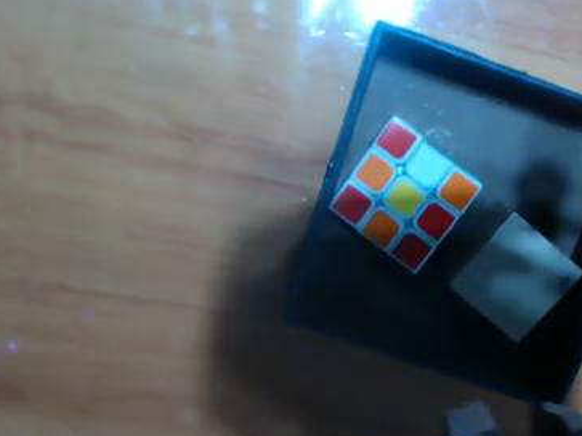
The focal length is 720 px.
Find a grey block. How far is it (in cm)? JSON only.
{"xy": [521, 273], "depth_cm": 36.5}
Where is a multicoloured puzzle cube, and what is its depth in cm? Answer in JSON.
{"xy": [403, 199], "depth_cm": 34.8}
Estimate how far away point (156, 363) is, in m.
0.429
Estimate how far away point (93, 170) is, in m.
0.401
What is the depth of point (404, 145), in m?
0.344
